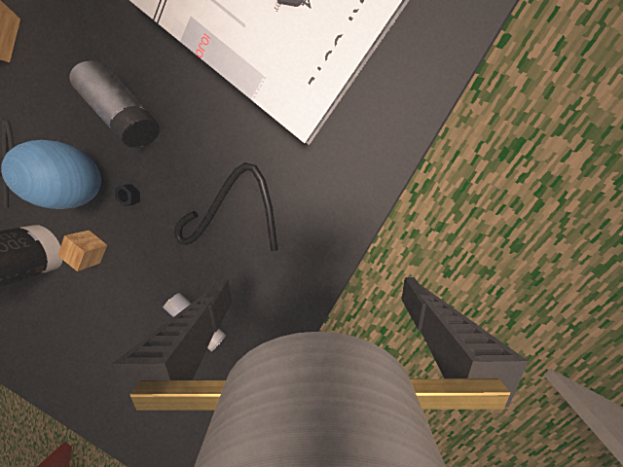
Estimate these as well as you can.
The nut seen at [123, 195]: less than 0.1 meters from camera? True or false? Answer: False.
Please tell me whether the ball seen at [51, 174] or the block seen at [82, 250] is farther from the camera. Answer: The block.
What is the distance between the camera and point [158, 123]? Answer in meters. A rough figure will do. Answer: 0.22 meters.
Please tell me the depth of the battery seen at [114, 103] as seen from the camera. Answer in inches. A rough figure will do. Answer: 7 inches.
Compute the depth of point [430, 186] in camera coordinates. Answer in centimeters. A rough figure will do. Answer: 81 centimeters.
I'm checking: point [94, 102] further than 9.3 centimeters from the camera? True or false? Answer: True.
